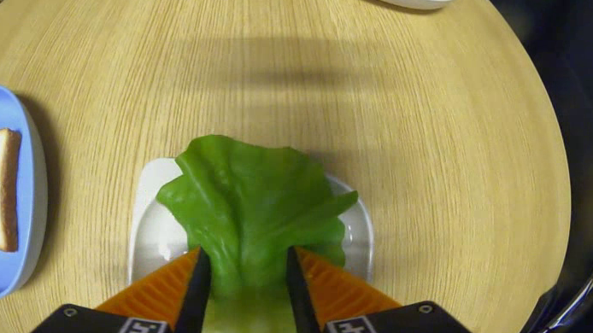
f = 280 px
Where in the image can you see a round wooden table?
(242,69)
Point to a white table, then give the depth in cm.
no white table in this image
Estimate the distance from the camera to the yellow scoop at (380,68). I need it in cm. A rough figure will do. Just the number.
not in view
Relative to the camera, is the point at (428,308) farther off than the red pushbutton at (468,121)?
no red pushbutton visible
